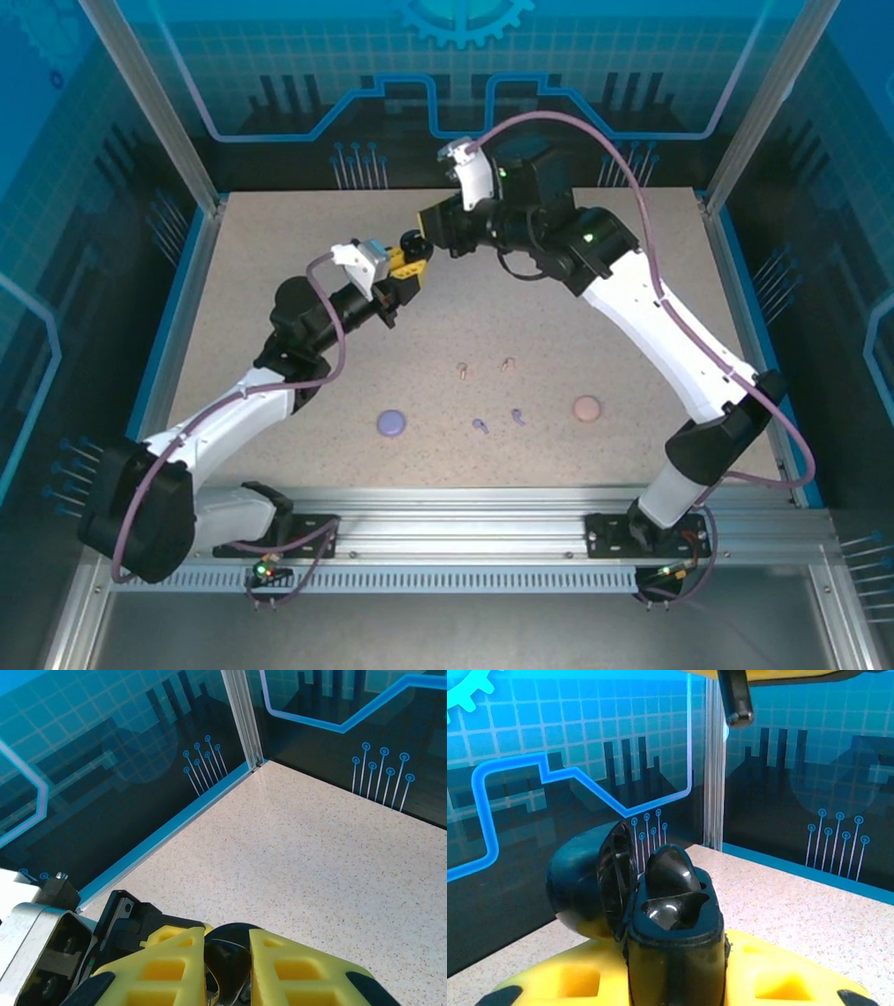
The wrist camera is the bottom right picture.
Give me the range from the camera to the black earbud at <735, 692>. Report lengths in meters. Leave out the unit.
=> 0.071
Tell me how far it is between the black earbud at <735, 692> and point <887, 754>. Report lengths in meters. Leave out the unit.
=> 0.684
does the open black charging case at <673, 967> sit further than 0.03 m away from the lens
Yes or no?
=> yes
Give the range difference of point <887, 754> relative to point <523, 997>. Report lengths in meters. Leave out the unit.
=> 0.558
